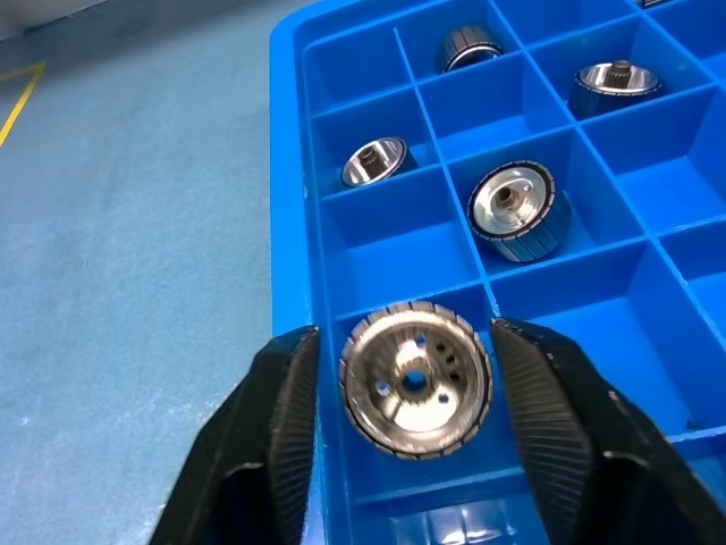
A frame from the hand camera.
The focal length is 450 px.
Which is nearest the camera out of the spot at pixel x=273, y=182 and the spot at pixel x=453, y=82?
the spot at pixel x=273, y=182

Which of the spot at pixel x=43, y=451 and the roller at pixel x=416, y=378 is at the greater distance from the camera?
the spot at pixel x=43, y=451

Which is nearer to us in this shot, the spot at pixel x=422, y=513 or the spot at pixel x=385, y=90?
the spot at pixel x=422, y=513

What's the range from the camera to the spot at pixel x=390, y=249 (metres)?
0.199 metres

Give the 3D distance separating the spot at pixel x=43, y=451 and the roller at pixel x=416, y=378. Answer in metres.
0.184 metres

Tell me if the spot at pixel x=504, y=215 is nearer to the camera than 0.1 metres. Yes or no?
no

